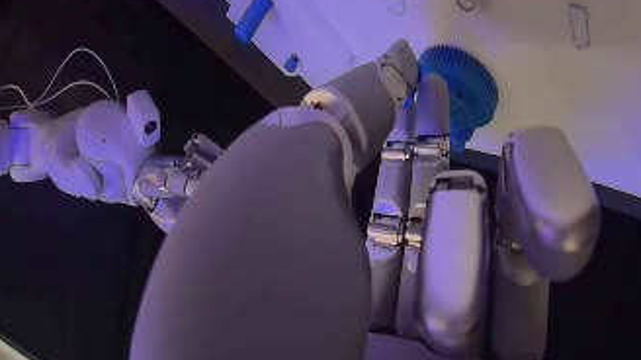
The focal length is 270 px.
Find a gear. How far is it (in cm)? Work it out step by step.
Position in the image: (454, 89)
Edges: (445, 45), (478, 126)
Span in pixels = √((478 - 445)² + (126 - 45)²) = 87 px
Physical span ≈ 4.9 cm
Distance = focal length × physical span / span in pixels = 270 × 4.9 / 87 = 15.2 cm
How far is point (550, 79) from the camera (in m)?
0.116
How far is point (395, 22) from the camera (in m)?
0.162
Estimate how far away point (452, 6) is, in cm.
12.4
